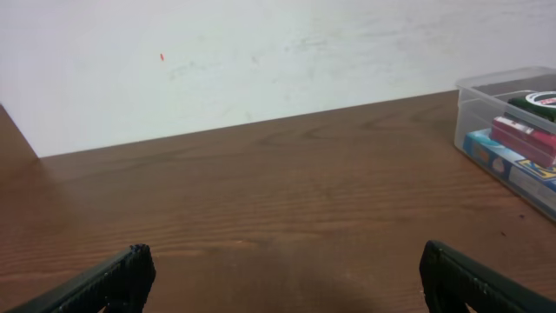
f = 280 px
Would the gripper still be short of the blue box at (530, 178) after advancing 100 mm in the direction it points?
a. No
b. Yes
Answer:
b
Would the gripper still be short of the container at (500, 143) after advancing 600 mm in the direction it points?
a. Yes
b. No
Answer:
b
How much do the fingers need to go left or right to get in line with the blue box?
a. left: 280 mm
b. right: 280 mm
Answer:
b
right shift needed to reach the container?
a. Yes
b. No
Answer:
a
